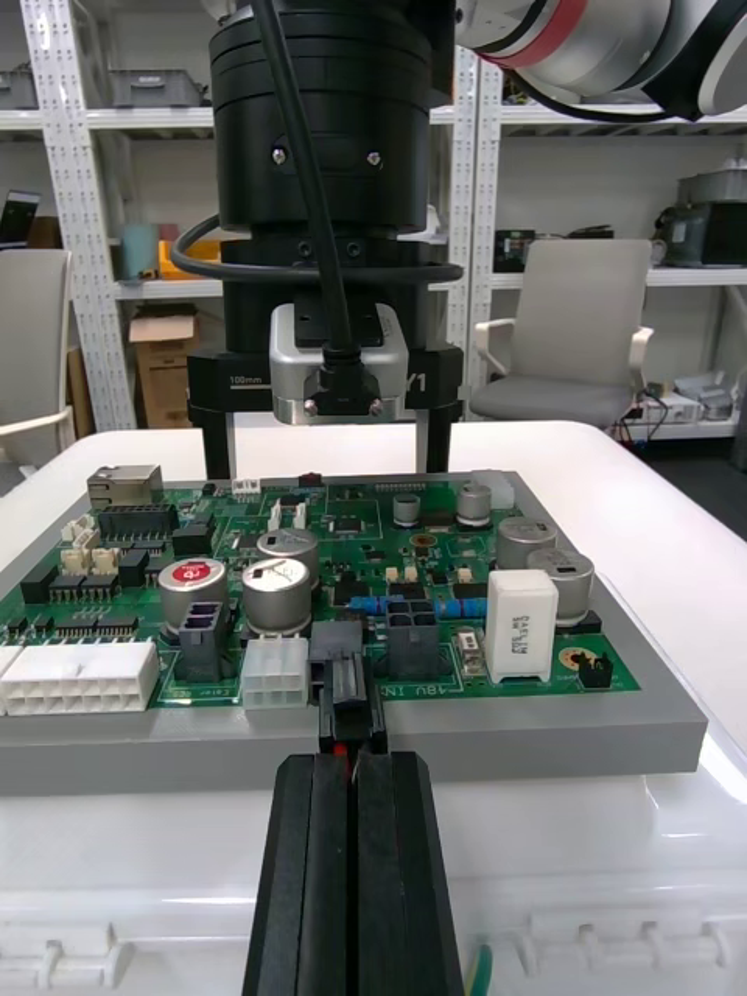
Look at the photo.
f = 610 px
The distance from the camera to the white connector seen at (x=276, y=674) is 5.4 inches.
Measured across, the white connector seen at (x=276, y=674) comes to 0.6 inches.
